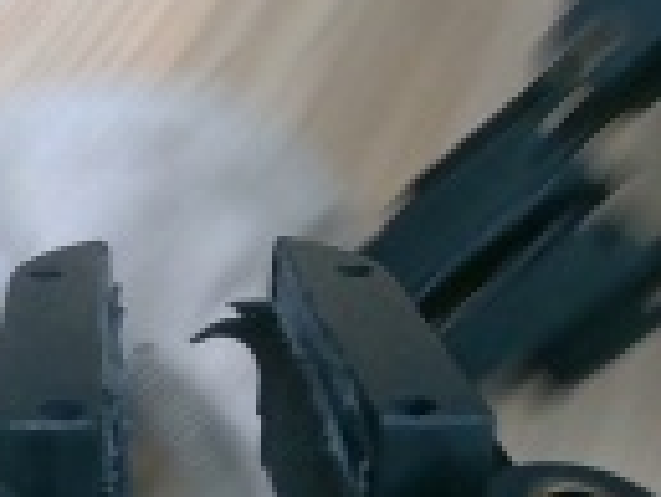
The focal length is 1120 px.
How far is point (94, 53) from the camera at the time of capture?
184mm

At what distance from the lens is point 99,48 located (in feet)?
0.605

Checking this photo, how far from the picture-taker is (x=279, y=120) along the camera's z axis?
0.192 meters

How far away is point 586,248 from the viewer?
0.137 metres

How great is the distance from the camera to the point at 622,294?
13.7 centimetres

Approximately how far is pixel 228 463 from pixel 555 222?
5.4cm

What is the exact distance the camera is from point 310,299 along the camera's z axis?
0.302ft

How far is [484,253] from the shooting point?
5.55 inches

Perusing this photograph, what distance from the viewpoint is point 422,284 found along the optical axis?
0.142 m

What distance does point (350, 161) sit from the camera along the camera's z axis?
0.194m

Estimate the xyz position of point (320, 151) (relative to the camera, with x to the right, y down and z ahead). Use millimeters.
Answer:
(-3, -16, 193)

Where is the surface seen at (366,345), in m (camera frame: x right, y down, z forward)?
(0.002, 0.007, 0.085)

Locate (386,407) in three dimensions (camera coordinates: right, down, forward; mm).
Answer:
(3, 11, 76)

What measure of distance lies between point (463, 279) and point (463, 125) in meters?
0.070
